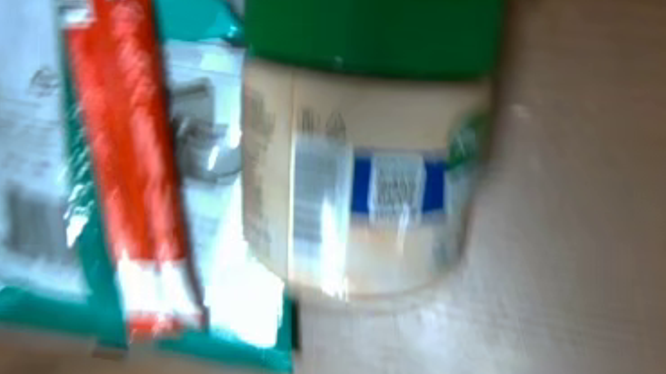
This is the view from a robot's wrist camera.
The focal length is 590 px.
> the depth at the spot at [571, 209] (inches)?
~7.4 inches
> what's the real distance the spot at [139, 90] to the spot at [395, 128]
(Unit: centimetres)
~10.3 centimetres
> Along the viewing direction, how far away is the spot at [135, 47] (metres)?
~0.195 metres
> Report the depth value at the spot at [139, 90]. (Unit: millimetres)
~199 millimetres
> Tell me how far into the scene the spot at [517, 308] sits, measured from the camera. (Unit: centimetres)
~20.5 centimetres
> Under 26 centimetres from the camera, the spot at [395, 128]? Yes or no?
Yes
